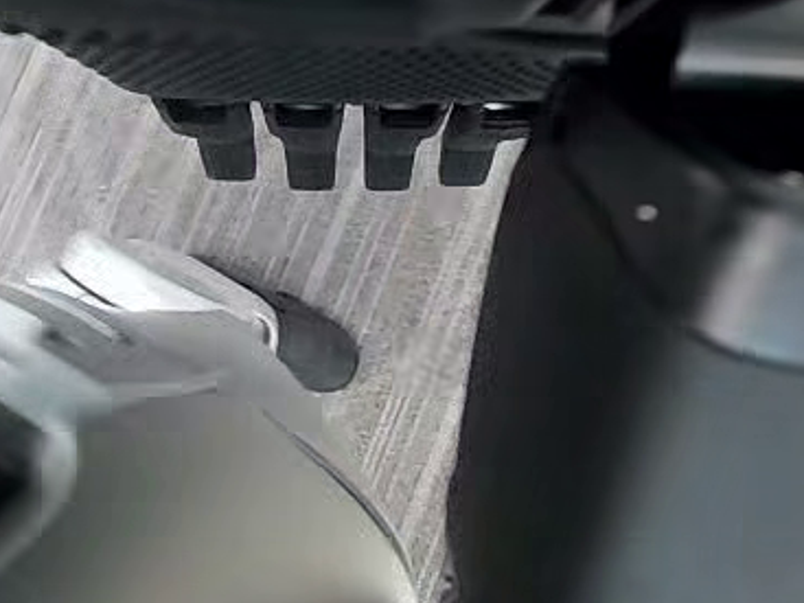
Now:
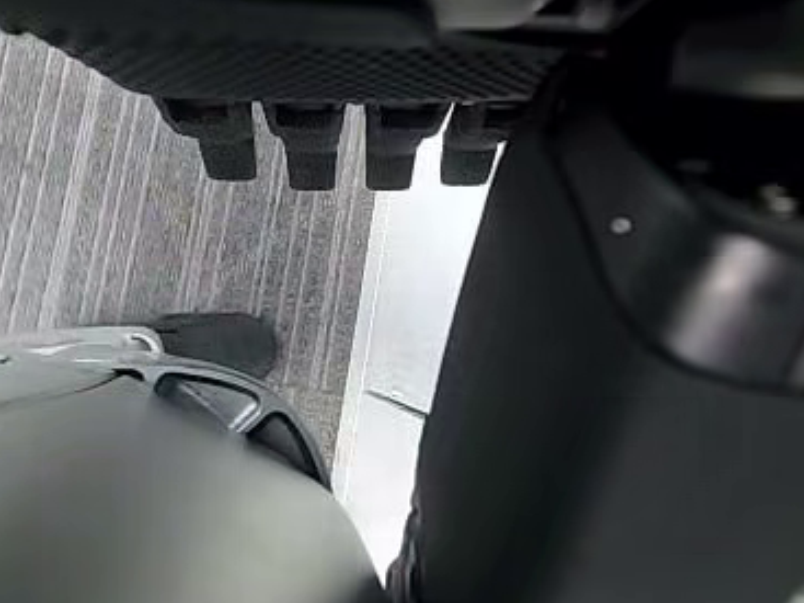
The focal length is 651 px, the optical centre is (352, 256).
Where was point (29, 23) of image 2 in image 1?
on the gripper
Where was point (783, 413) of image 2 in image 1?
on the gripper
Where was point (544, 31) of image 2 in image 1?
on the gripper
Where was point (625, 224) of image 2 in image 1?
on the gripper
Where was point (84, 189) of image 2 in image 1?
hidden
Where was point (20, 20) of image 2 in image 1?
on the gripper
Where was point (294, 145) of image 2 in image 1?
on the gripper
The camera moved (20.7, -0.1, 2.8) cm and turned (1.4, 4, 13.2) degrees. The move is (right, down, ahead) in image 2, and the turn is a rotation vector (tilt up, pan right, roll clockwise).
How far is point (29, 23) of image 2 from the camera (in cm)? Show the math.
Same point in image 1: it moves with the camera, so can't triangulate
Depth by eye ≈ 6.1 cm
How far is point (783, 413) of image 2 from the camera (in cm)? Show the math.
Same point in image 1: it moves with the camera, so can't triangulate
Depth by eye ≈ 4.8 cm
